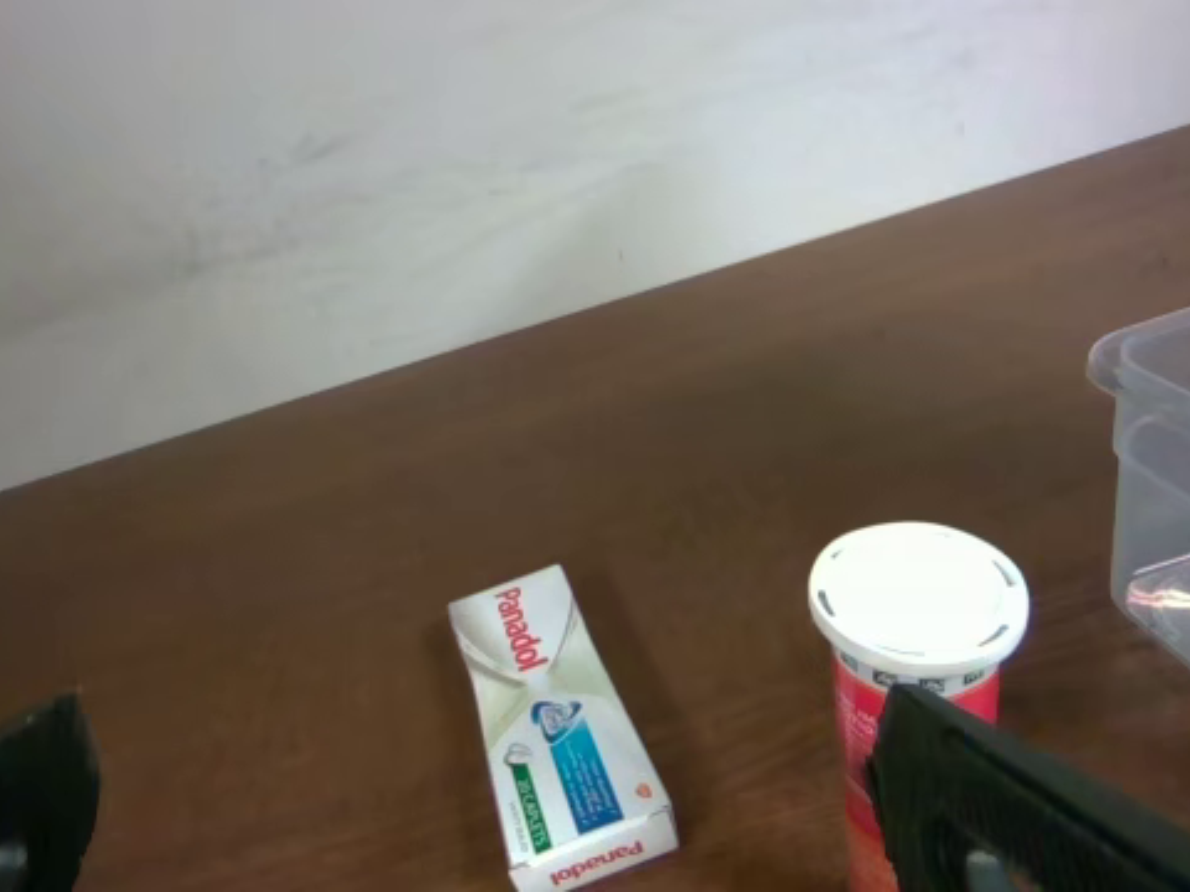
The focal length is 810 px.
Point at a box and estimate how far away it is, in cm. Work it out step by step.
Position in the image: (578, 791)
Edges: (486, 755), (621, 706)
Size in the image = √((621 - 486)² + (755 - 706)²) = 144 px
True size ≈ 4.8 cm
Depth = focal length · true size / size in the image = 810 · 4.8 / 144 = 27.0 cm
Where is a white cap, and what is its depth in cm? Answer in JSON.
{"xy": [916, 585], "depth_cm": 14.3}
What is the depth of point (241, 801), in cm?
31.7
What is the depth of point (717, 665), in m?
0.308
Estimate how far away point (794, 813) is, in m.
0.251
